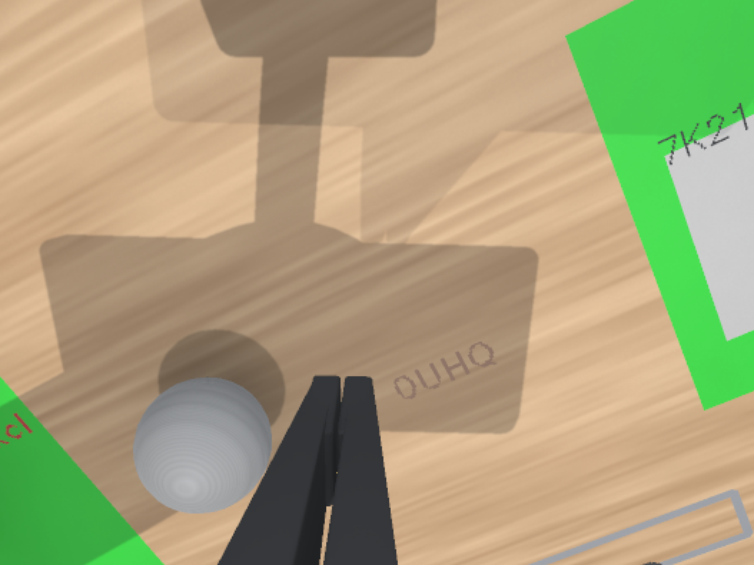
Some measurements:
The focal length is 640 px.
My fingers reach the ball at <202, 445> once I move 4.4 cm to the left, 3.1 cm down and 2.9 cm forward.
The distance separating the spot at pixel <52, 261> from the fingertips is 11.9 cm.
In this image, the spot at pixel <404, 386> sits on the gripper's right.
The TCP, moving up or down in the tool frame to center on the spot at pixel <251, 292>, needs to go 0.1 cm up.
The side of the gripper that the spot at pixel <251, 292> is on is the left.
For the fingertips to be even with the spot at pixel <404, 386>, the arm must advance 6.7 cm.
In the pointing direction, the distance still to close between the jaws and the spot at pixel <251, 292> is 6.7 cm.
